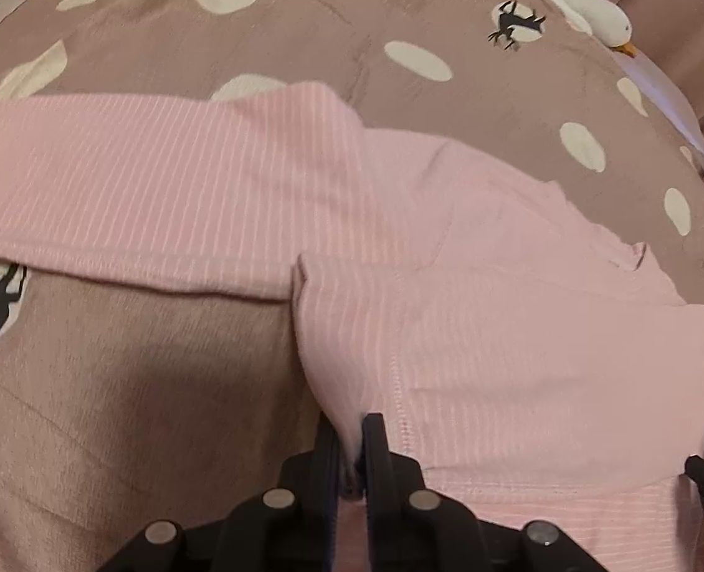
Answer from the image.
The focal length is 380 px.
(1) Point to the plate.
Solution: not visible
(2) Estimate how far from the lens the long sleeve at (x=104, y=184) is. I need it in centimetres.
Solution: 16.0
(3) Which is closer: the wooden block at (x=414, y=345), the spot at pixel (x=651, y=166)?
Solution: not found
